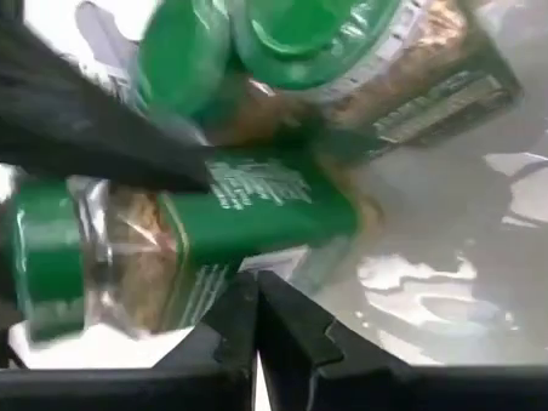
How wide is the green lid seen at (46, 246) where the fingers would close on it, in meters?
0.016 meters
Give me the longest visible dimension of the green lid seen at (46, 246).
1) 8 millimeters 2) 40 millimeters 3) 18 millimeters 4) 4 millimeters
2)
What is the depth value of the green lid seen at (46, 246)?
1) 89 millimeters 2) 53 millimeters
1)
